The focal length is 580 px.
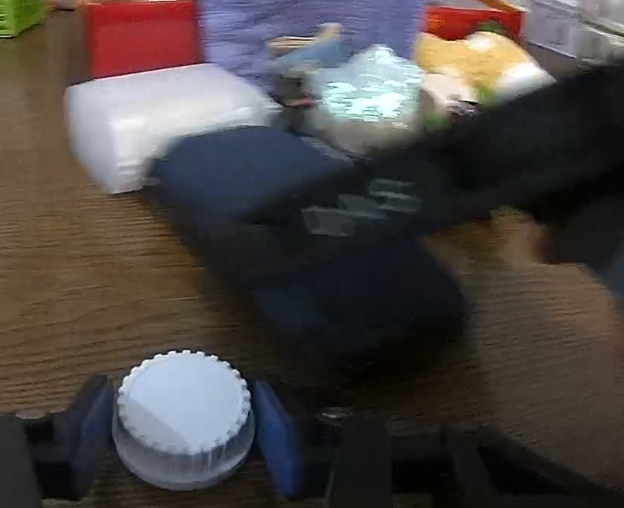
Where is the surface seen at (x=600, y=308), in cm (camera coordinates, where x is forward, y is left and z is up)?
(22.6, -12.6, -2.3)

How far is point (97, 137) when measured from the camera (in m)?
0.246

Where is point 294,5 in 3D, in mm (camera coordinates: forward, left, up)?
(319, 5, 145)

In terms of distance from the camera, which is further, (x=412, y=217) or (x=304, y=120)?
(x=304, y=120)

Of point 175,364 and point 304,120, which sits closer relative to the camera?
point 175,364

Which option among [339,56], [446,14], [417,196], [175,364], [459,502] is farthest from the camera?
[446,14]

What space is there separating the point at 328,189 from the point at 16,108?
0.289 meters

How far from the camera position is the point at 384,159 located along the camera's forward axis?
0.119 meters

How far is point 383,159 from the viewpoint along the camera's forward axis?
0.392ft

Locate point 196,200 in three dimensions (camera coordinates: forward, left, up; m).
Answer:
(0.203, 0.041, 0.019)

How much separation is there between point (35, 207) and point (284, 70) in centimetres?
14.6

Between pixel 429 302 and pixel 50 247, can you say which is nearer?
pixel 429 302

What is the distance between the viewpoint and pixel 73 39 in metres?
0.459

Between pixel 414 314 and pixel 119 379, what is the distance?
0.093m

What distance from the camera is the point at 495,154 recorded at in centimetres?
11.1

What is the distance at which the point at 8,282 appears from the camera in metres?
0.195

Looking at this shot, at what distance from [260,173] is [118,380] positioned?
9.0 centimetres

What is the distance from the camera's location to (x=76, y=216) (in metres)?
0.235

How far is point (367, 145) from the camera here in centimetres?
27.7

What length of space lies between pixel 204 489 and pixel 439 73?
26.9 cm

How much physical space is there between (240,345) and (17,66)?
344mm

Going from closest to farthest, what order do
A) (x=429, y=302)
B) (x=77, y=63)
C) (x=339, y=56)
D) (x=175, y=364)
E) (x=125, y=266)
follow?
1. (x=175, y=364)
2. (x=429, y=302)
3. (x=125, y=266)
4. (x=339, y=56)
5. (x=77, y=63)

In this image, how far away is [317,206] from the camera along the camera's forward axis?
4.99 inches
